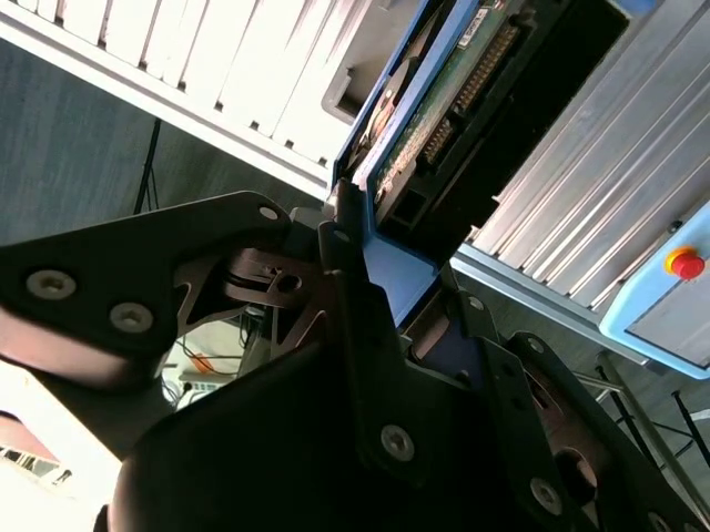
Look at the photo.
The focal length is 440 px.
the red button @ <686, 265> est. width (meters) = 0.036
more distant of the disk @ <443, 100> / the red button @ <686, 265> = red button
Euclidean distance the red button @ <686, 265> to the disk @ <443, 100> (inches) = 19.3
